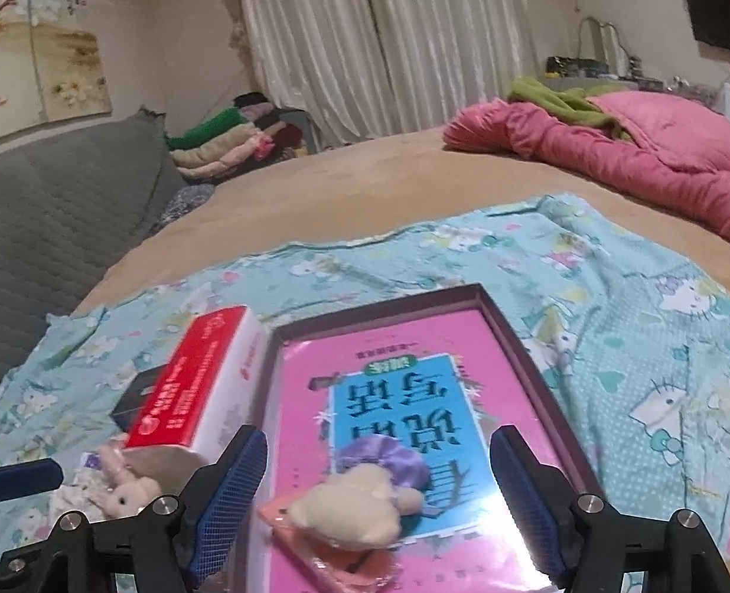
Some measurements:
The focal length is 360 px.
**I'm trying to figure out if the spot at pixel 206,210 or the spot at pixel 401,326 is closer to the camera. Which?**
The spot at pixel 401,326.

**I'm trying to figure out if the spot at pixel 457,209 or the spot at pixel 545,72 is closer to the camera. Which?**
The spot at pixel 457,209.

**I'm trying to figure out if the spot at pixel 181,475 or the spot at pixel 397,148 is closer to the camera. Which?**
The spot at pixel 181,475.

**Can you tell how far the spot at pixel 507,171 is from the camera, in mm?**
814 mm.

